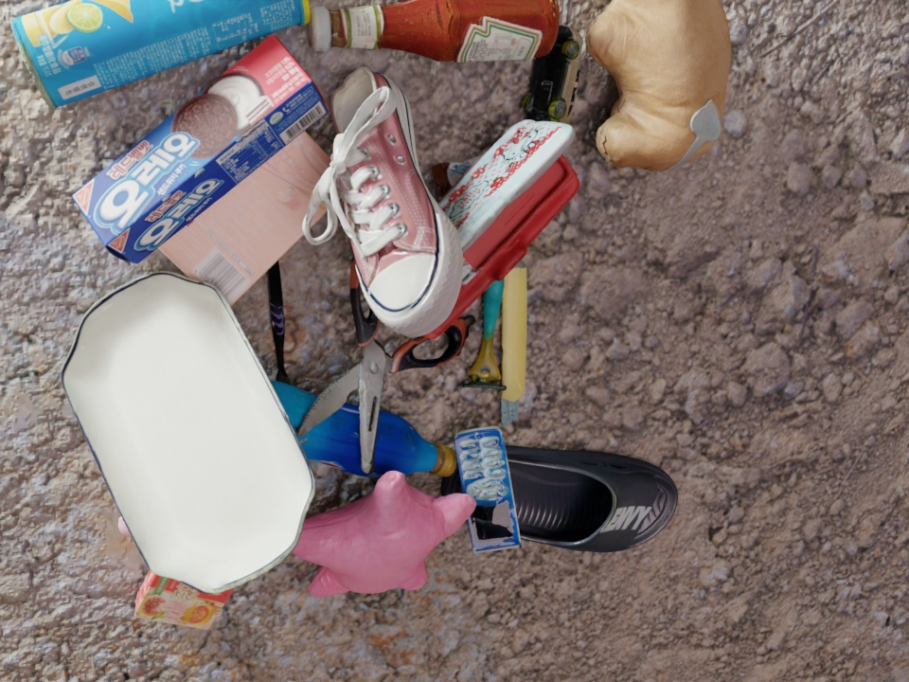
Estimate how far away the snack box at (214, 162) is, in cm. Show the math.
Opposite edges: (97, 236), (304, 69)
Physical size across the line of sight: about 21.1 cm
Apparent size = sqrt((304 - 97)^2 + (236 - 69)^2) = 266 px
Focal length: about 870 px
Depth = focal length * physical size / apparent size = 870 * 21.1 / 266 = 69.0 cm
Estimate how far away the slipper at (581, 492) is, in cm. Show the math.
Opposite edges: (514, 493), (677, 504)
Physical size across the line of sight: about 16.8 cm
Apparent size = sqrt((677 - 514)^2 + (504 - 493)^2) = 163 px
Depth = focal length * physical size / apparent size = 870 * 16.8 / 163 = 89.7 cm
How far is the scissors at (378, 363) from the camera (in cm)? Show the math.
Opposite edges: (355, 270), (299, 441)
Physical size across the line of sight: about 16.2 cm
Apparent size = sqrt((355 - 299)^2 + (441 - 270)^2) = 180 px
Depth = focal length * physical size / apparent size = 870 * 16.2 / 180 = 78.3 cm
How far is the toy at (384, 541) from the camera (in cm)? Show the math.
Opposite edges: (309, 594), (473, 498)
Physical size across the line of sight: about 18.0 cm
Apparent size = sqrt((473 - 309)^2 + (594 - 498)^2) = 190 px
Depth = focal length * physical size / apparent size = 870 * 18.0 / 190 = 82.4 cm
